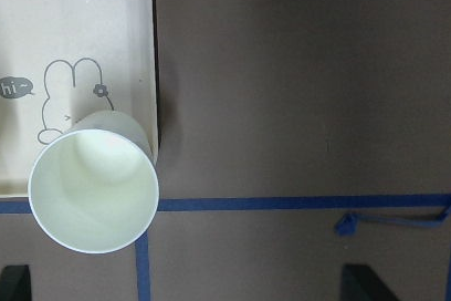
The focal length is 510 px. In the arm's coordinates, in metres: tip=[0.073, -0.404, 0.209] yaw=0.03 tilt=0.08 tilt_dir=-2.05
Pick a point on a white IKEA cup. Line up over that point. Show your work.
White IKEA cup: at (93, 184)
Where the gripper would land: (181, 116)
Gap right in the picture ≈ -0.064 m
Gap up in the picture ≈ -0.048 m
Picture right, in the arm's axes = (cos(yaw), sin(yaw)) = (cos(0.03), sin(0.03)) = (1.000, 0.030)
Picture up, in the arm's axes = (-sin(yaw), cos(yaw)) = (-0.030, 1.000)
Move = gap right · picture right + gap up · picture up = -0.064 · (1.000, 0.030) + (-0.048) · (-0.030, 1.000) = (-0.063, -0.050) m
Target = tip + move = (0.073, -0.404) + (-0.063, -0.050) = (0.010, -0.454) m
Length of the move = √((-0.063)² + (-0.050)²) = 0.080 m
Lined up to begin with (within 0.02 m)? 0.080 ≥ 0.02, so no
